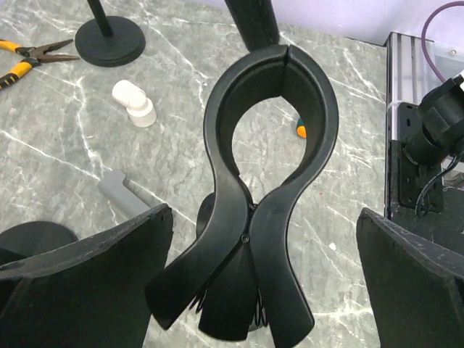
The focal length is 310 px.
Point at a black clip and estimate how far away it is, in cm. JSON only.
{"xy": [232, 267], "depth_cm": 9.8}
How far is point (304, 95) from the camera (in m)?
0.114
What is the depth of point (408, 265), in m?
0.091
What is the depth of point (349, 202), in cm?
46.7
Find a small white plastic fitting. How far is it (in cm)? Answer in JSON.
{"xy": [127, 93], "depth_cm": 43.6}
